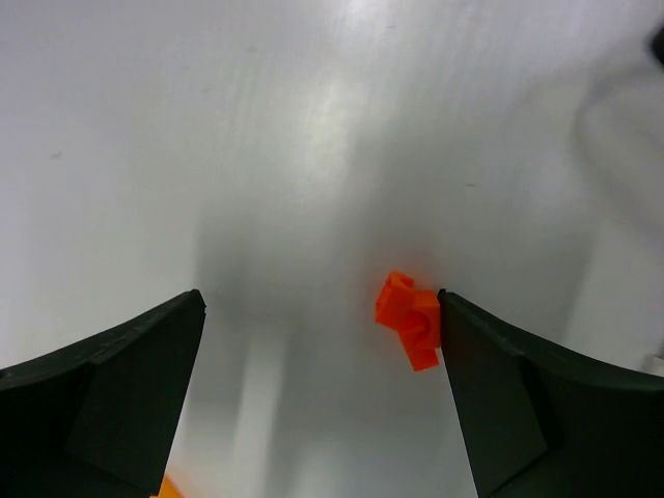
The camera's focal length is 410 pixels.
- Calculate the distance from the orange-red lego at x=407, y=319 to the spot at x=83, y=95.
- Roughly 0.140 metres
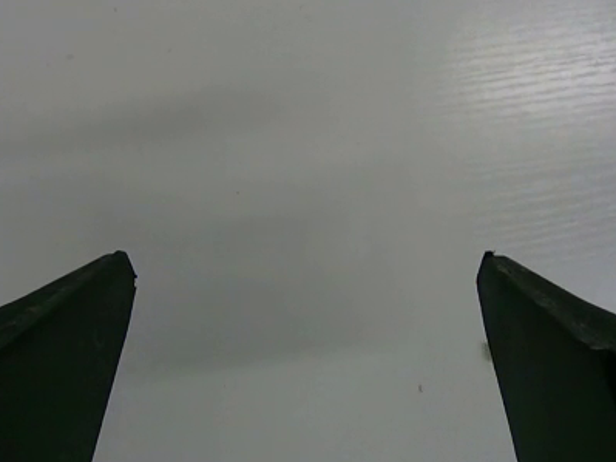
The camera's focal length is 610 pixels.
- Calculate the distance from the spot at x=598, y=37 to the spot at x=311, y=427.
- Roughly 0.234 metres
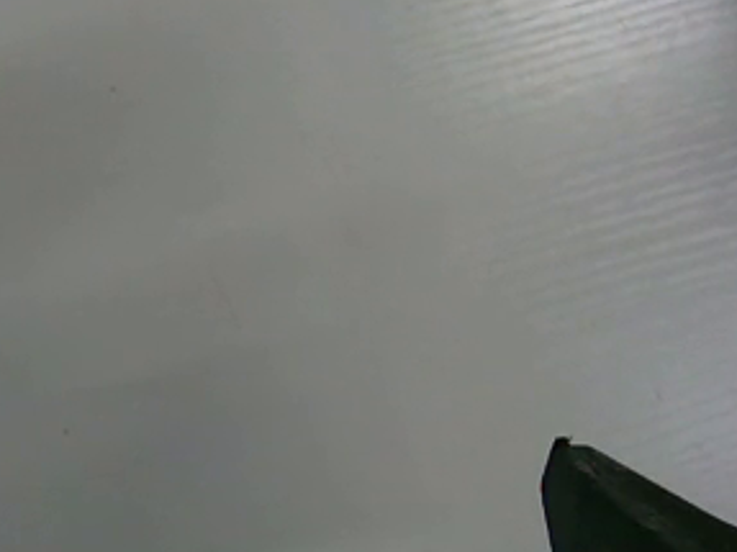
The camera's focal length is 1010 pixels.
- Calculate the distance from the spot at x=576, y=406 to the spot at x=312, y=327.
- Roughly 0.074 metres
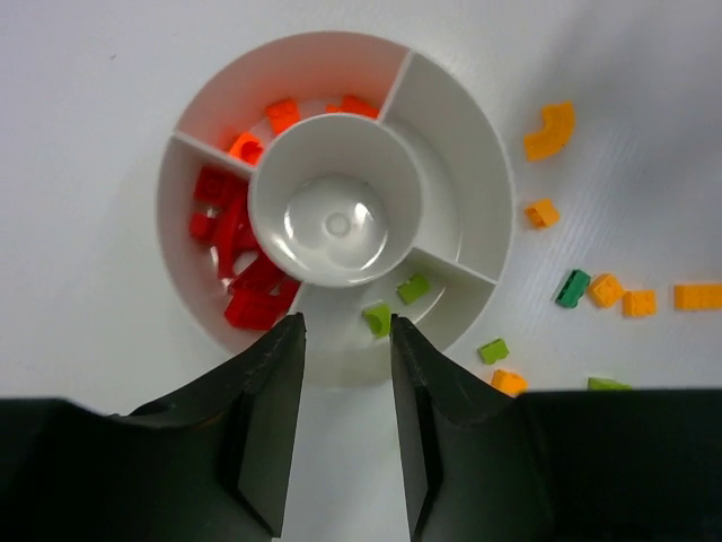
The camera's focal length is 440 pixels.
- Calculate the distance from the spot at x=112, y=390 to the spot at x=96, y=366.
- Roughly 0.017 metres
